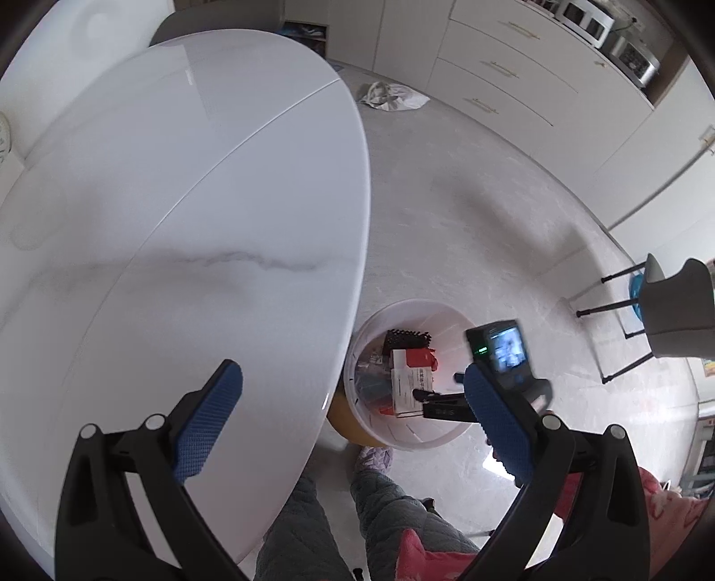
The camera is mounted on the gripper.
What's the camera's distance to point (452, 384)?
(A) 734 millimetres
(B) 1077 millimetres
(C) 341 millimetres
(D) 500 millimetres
(D)
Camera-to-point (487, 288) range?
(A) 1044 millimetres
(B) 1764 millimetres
(A)
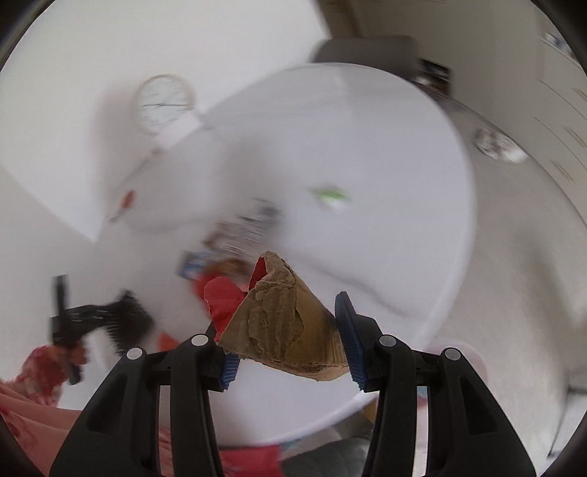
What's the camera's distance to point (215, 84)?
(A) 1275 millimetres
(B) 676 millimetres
(B)
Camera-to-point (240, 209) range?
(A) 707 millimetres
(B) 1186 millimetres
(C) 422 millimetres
(C)
